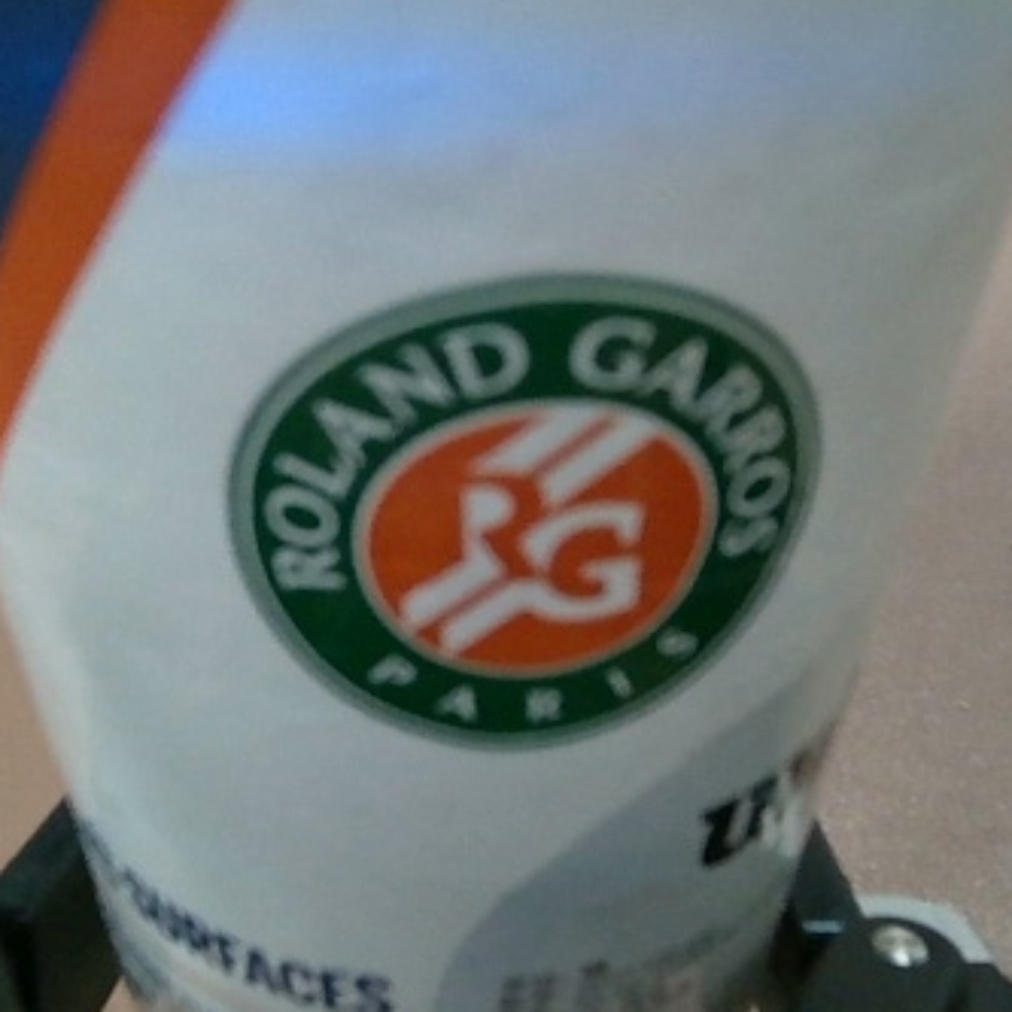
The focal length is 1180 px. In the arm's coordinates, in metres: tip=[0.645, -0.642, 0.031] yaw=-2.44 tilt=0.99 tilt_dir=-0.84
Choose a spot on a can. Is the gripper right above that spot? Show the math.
Can: at (439, 113)
Where the gripper would land: (467, 960)
Gap right in the picture ≈ 0.015 m (measured parallel to the ground, though from here the point appears left of the landing spot)
Gap up in the picture ≈ -0.040 m (measured parallel to the ground, though from here the point appears above the landing spot)
Picture right, in the arm's axes = (cos(yaw), sin(yaw)) = (cos(-2.44), sin(-2.44)) = (-0.764, -0.645)
Picture up, in the arm's axes = (-sin(yaw), cos(yaw)) = (0.645, -0.764)
Move = gap right × picture right + gap up × picture up = 0.015 × (-0.764, -0.645) + (-0.040) × (0.645, -0.764) = (-0.037, 0.021) m
Goal = tip + move = (0.645, -0.642) + (-0.037, 0.021) = (0.608, -0.621) m
Length of the move = √((-0.037)² + 0.021²) = 0.043 m
Lined up (within 0.02 m)? 0.043 ≥ 0.02, so no
